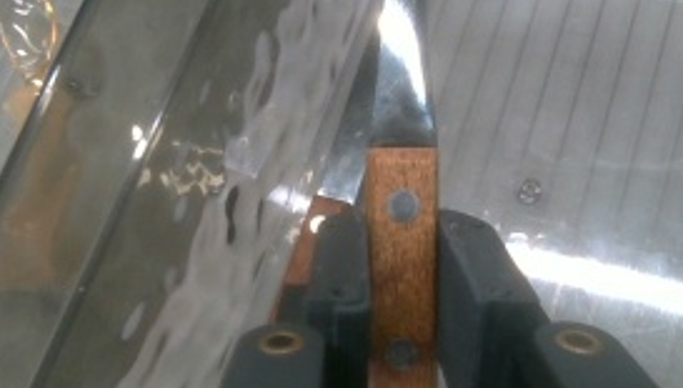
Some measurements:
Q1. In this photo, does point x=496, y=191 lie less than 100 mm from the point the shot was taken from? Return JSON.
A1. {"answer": false}

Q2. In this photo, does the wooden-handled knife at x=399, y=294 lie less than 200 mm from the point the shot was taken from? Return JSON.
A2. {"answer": true}

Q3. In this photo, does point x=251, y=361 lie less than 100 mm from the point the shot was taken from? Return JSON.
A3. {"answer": true}

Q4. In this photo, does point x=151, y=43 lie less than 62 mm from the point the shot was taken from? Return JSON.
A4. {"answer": false}

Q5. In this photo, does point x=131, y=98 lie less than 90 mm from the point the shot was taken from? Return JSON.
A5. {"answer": false}

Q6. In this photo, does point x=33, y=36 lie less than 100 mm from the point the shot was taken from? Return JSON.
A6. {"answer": false}

